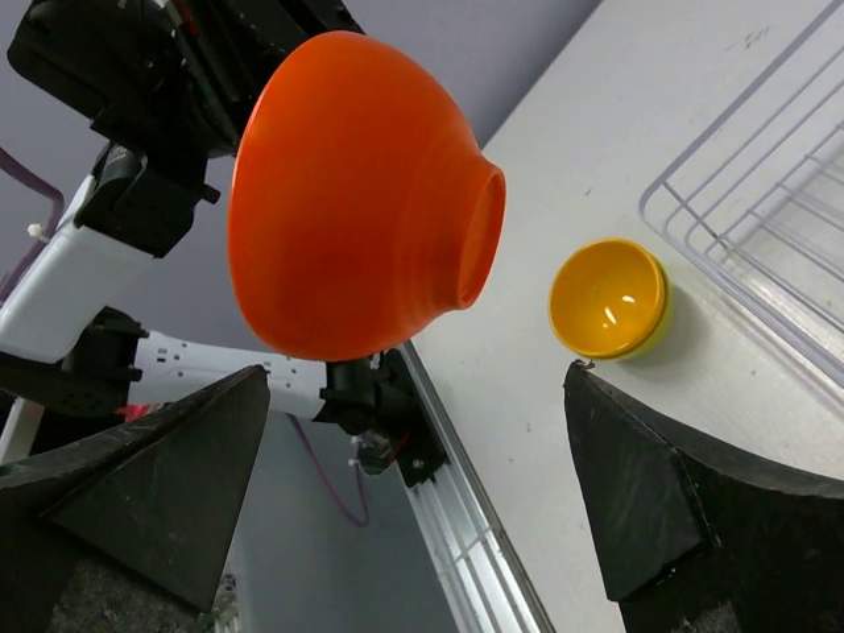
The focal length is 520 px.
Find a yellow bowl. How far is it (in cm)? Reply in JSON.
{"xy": [611, 302], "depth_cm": 50.6}
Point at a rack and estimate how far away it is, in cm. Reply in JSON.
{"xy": [757, 223], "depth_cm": 45.8}
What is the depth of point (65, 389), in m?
0.449
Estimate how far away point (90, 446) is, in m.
0.089
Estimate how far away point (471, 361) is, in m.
0.655
